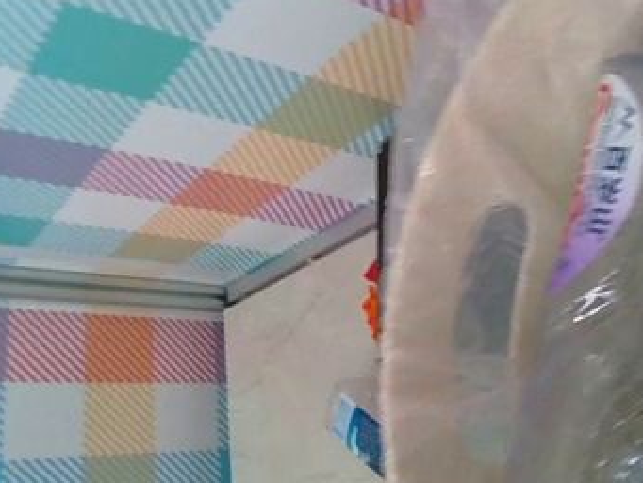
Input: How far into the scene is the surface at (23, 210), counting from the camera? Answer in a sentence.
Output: The camera sees the surface at (23, 210) at a depth of 29.4 in.
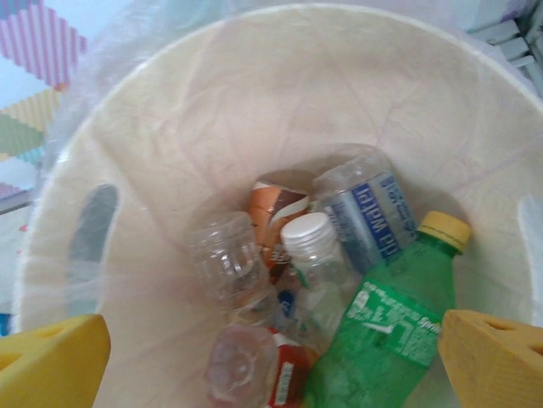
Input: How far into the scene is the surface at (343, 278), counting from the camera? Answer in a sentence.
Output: The camera sees the surface at (343, 278) at a depth of 10.3 in.
